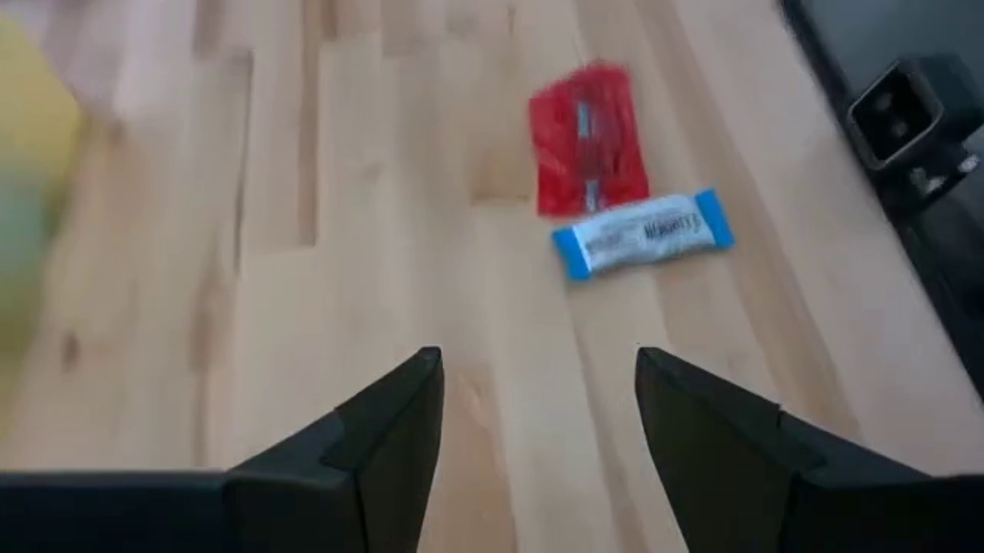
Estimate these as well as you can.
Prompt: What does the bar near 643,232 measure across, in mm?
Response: 33 millimeters.

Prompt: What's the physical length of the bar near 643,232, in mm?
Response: 94 millimeters.

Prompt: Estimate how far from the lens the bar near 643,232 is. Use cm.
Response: 26.3 centimeters.

